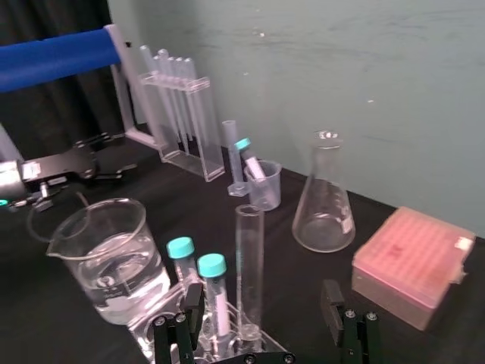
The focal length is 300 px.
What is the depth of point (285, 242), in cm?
42.7
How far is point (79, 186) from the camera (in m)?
0.626
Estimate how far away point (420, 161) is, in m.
0.649
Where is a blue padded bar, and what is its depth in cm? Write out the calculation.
Location: (29, 64)
Endpoints: (52, 38), (60, 77)
Size in the image = sqrt((60 - 52)^2 + (77 - 38)^2) = 40 px
Real size ≈ 7.2 cm
Depth = focal length * real size / size in the image = 300 * 7.2 / 40 = 54.0 cm
